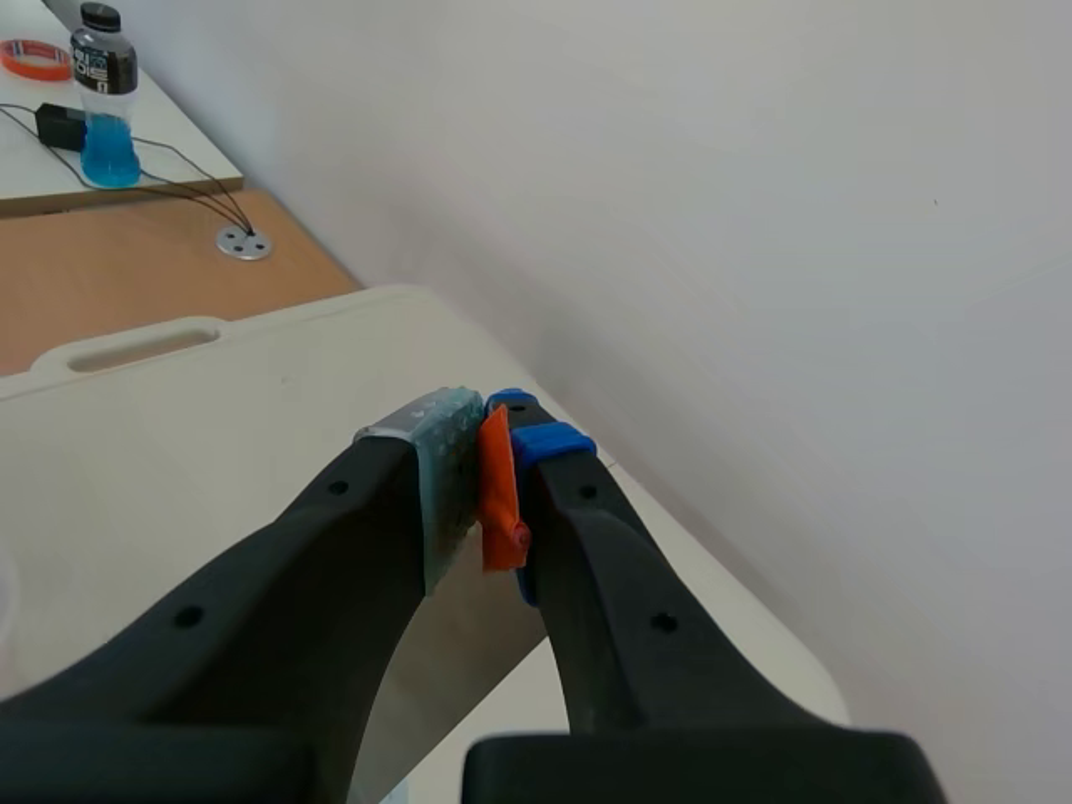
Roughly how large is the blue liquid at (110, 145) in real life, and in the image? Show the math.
Actual size ≈ 9.0 cm
Edge pixels: (110, 116), (110, 186)
Apparent size = 186 - 116 = 70 px
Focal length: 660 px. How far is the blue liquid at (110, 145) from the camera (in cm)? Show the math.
Distance = focal length × actual size / apparent size = 660 × 9.0 / 70 = 84.9 cm
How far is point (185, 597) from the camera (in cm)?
6.6
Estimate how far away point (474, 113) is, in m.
0.714
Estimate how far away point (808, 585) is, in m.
0.653
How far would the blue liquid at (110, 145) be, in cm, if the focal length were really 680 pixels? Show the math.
Distance = focal length × actual size / apparent size = 680 × 9.0 / 70 = 87.4 cm
